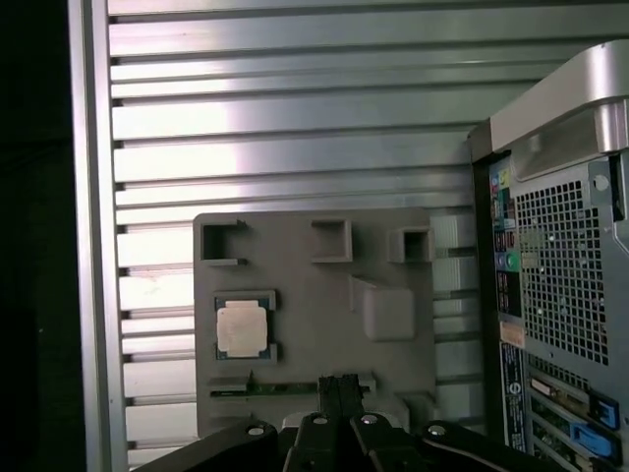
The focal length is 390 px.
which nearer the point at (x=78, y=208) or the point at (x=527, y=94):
point at (x=527, y=94)
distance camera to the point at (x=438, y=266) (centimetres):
36.8
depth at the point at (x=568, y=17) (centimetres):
37.4
